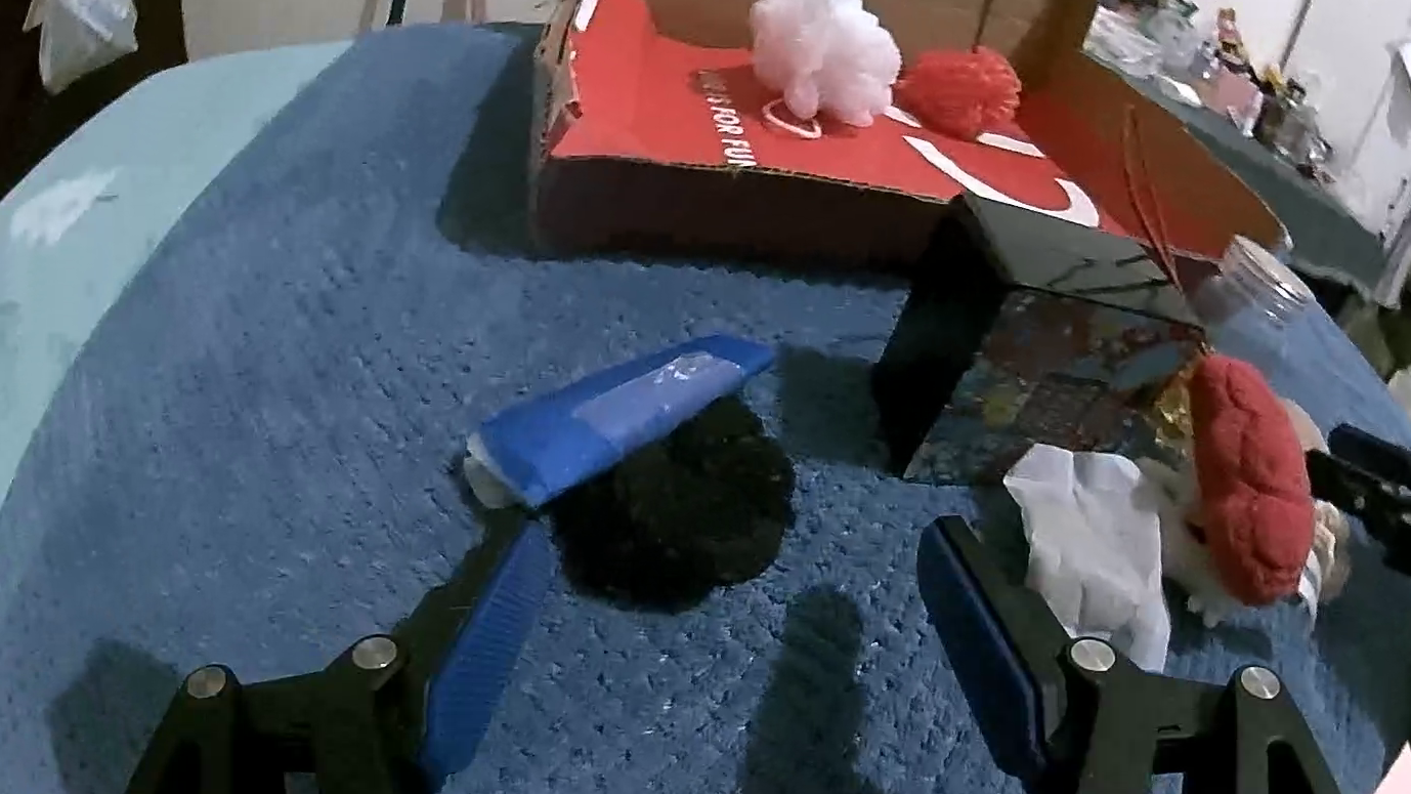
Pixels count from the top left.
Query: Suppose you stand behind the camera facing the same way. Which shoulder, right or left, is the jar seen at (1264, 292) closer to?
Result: right
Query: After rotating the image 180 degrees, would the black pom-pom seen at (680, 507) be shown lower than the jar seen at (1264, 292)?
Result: no
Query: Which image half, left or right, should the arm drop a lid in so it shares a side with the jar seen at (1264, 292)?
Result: right
